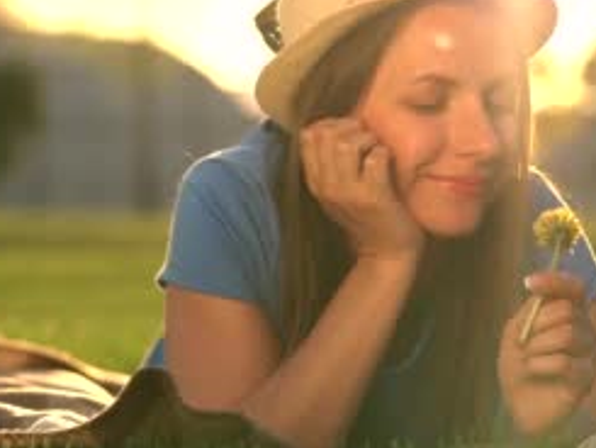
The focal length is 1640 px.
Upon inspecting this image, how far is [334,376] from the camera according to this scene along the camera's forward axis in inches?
156

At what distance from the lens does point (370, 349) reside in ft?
13.0

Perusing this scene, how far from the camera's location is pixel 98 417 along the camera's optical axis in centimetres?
406

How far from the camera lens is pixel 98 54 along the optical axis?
5560 cm

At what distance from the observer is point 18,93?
1601 inches

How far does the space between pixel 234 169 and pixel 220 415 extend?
69cm

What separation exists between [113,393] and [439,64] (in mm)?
2713

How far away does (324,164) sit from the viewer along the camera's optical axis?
3.86m

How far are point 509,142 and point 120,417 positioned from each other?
1176mm

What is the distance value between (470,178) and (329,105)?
402 millimetres

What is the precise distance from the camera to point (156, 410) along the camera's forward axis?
13.3 ft

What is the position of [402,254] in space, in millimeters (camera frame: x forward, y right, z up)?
(3943, 252, -73)

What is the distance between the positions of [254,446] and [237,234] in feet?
1.82

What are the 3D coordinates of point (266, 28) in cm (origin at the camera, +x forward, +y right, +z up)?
(464, -9, 55)

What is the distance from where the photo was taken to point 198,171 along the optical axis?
4.27 m

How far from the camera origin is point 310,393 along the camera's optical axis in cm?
398

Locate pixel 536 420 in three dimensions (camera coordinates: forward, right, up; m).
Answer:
(3.91, 0.57, -0.47)

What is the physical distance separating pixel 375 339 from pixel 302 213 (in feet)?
1.37
